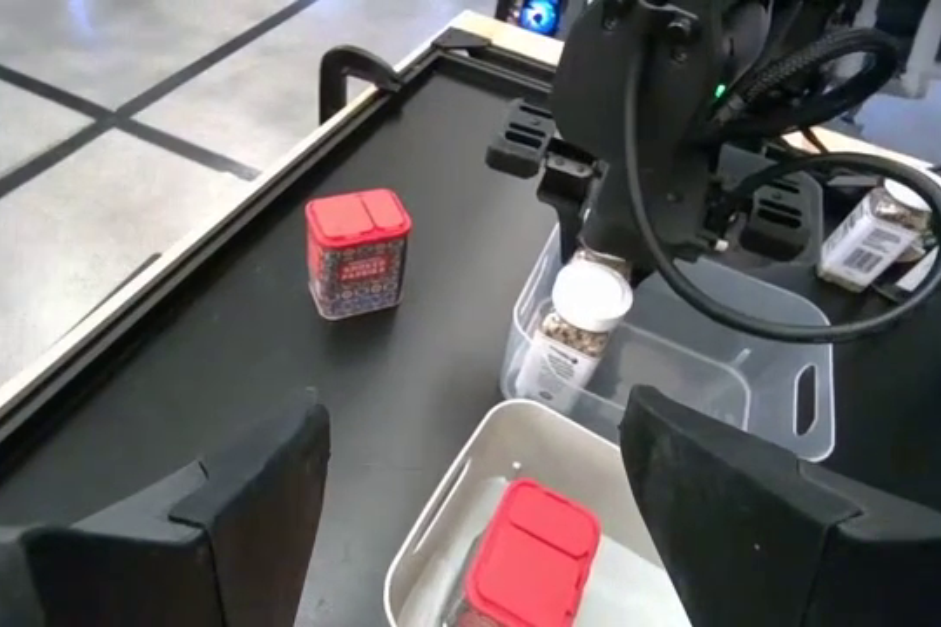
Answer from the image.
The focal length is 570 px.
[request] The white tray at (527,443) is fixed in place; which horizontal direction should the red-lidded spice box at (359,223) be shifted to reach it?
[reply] Right.
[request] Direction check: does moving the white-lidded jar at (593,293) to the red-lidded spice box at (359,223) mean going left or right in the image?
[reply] Left.
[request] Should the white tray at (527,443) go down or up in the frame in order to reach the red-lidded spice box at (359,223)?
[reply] Up.
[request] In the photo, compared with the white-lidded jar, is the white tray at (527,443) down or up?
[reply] Down.
